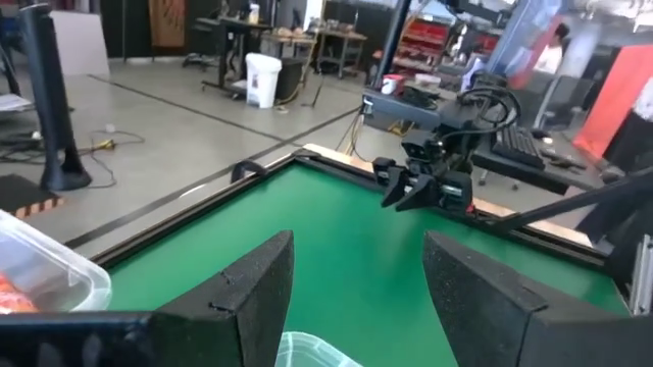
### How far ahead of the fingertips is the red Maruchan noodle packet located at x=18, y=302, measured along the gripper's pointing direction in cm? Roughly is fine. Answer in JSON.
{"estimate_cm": 7}

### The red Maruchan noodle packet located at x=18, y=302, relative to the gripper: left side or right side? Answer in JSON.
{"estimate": "left"}

